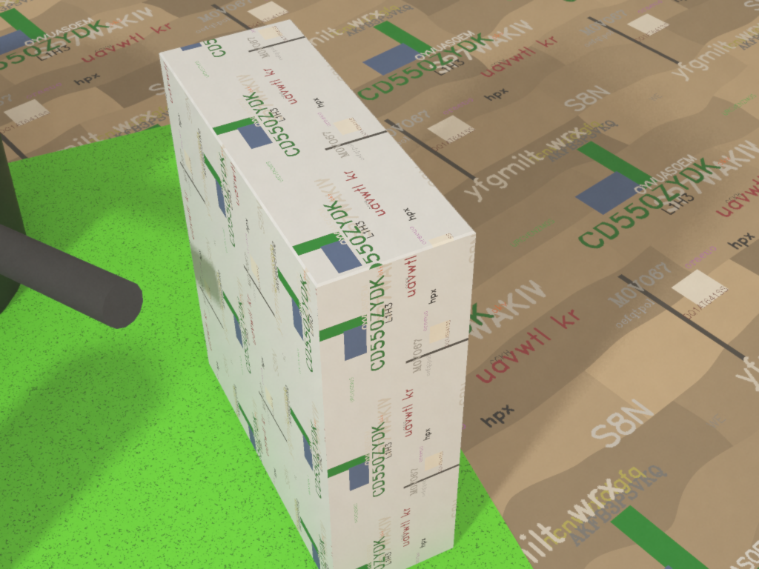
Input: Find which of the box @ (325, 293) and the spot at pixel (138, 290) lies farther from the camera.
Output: the spot at pixel (138, 290)
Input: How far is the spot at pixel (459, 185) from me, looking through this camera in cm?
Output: 75.8 cm
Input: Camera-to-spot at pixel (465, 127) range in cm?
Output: 80.7 cm
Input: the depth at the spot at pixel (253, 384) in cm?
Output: 54.3 cm
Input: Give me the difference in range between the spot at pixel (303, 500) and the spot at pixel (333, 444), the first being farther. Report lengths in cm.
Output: 7.1 cm
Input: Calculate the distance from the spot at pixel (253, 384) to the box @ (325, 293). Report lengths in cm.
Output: 16.3 cm
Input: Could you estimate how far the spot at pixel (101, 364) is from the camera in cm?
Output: 63.9 cm
